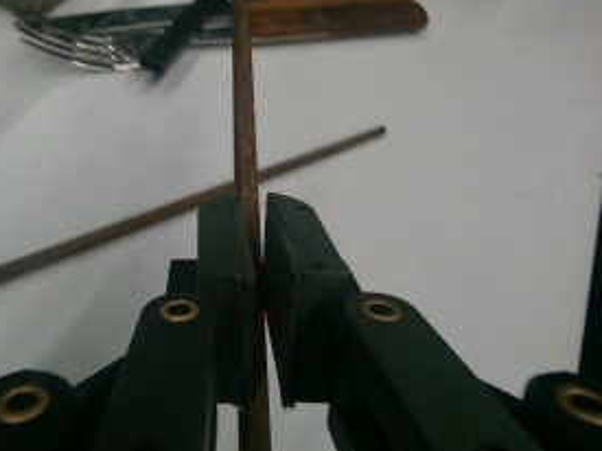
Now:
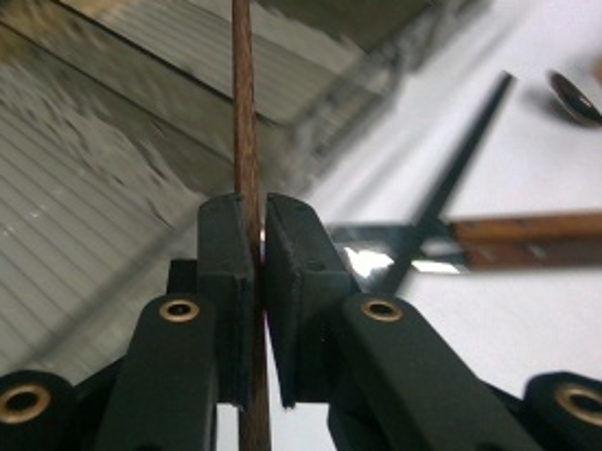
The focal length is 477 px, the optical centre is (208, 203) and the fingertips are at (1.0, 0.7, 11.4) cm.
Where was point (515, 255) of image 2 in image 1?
[299, 23]
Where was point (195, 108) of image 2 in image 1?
out of view
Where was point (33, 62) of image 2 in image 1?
out of view
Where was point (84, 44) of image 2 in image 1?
out of view
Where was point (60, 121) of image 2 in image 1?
out of view
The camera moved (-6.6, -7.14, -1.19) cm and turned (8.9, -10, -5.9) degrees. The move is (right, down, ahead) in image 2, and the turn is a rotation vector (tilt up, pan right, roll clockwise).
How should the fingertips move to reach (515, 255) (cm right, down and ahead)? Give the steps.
Match in image 1: (299, 23)
Lens distortion: small
Corrected for the turn = (299, 23) rotated by (-8.9, 10, 5.9) degrees = (398, 111)
Parallax in y = 111 - 255 = -144 px
Pixels from centre = 111 - 203 = -92 px
Depth = (focal length * move down - pixels from centre * move ahead) / parallax = (477 * (-7.14) - (-92) * (-1.19)) / (-144) = (-3405.78 - 109.48) / (-144) = -3515.26 / (-144) = 24.4 cm
Right of the camera ~ 15.9 cm
Down from the camera ~ 2.7 cm
Offset = (right, down, depth) - fingertips = (15.9, 2.7, 24.4) - (1.0, 0.7, 11.4) = (14.9, 2.0, 13.0) cm
Between the fingers? no
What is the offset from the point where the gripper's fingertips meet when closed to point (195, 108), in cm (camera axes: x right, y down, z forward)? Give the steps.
Match in image 1: out of view, so can't triangulate
Depth ~ 22.9 cm
Right of the camera = (x - centre x) * depth / focal length = (195 - 208) * 22.9 / 477 = -0.6 cm
Down from the camera = (y - centre y) * depth / focal length = (108 - 203) * 22.9 / 477 = -4.6 cm
Offset = (right, down, depth) - fingertips = (-0.6, -4.6, 22.9) - (1.0, 0.7, 11.4) = (-1.6, -5.3, 11.5) cm
Between the fingers? no
